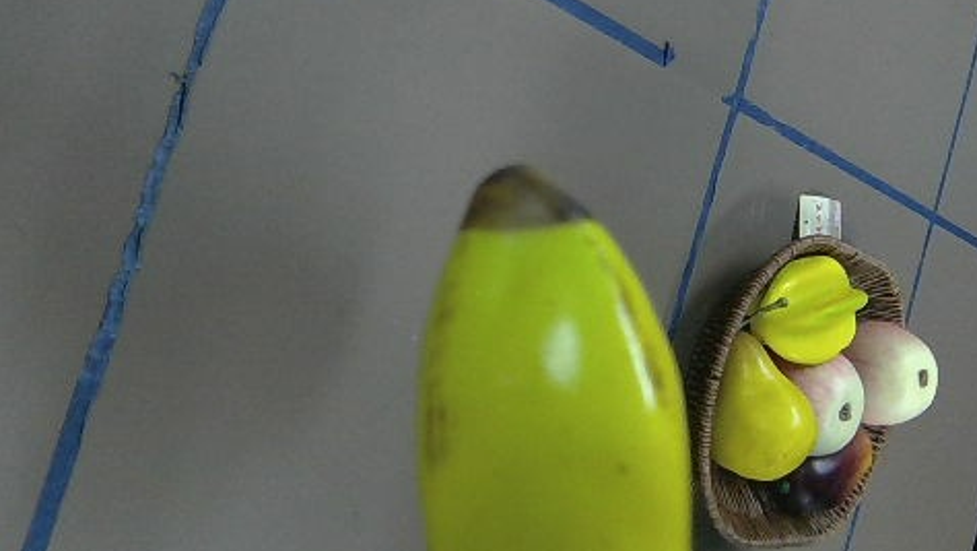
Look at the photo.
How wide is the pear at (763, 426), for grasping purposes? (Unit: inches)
2.5 in
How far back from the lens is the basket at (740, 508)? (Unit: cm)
69.5 cm
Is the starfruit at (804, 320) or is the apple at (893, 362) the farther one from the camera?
the apple
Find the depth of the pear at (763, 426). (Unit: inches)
24.3 in
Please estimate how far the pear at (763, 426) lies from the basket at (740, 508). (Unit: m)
0.113 m
